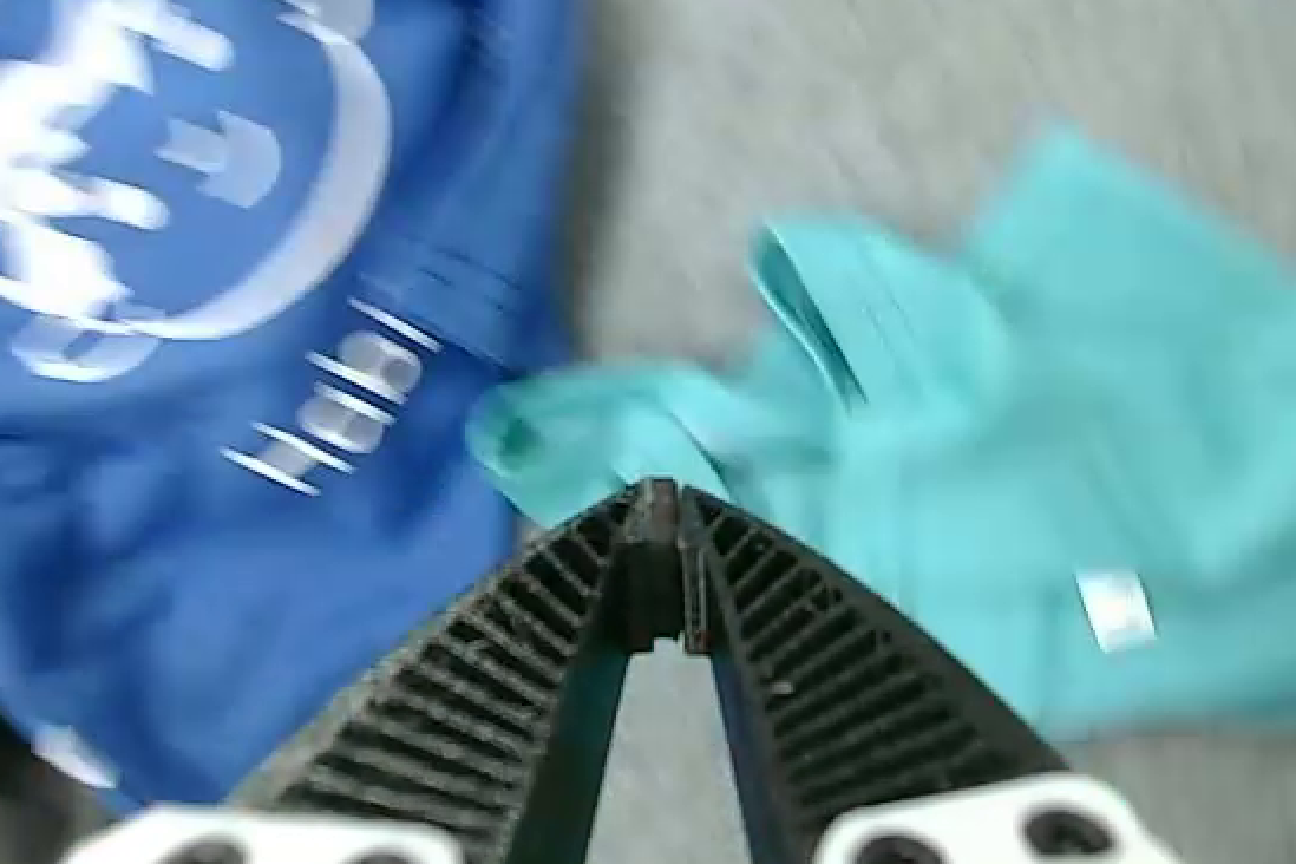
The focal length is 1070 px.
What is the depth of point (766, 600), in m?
0.106
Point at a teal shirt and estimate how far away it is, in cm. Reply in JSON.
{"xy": [1221, 400], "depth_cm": 27.9}
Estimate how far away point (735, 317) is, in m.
0.284
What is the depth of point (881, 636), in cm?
10.0
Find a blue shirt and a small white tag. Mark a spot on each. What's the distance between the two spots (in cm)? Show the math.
Blue shirt: pixel (135, 541), depth ≈ 26.0 cm
Small white tag: pixel (1117, 607), depth ≈ 27.2 cm
Gap across the image ≈ 24.1 cm
Depth gap = 27.2 − 26.0 = 1.2 cm
Distance = √(gap across the image² + depth gap²) = √(24.1² + 1.2²) = 24.1 cm
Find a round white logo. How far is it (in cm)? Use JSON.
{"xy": [171, 116], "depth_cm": 24.4}
